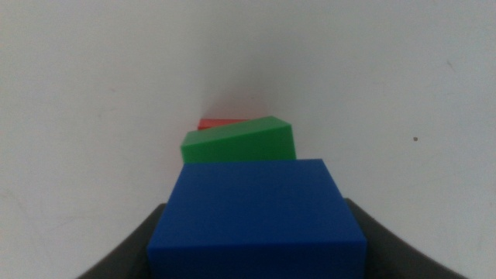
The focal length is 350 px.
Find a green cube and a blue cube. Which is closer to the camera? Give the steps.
Green cube: at (256, 139), depth ≈ 15.2 cm
Blue cube: at (257, 223), depth ≈ 9.9 cm
Depths: 9.9 < 15.2
Closer to the camera: blue cube
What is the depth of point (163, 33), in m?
0.237
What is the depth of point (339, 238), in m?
0.093
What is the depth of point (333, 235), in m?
0.094
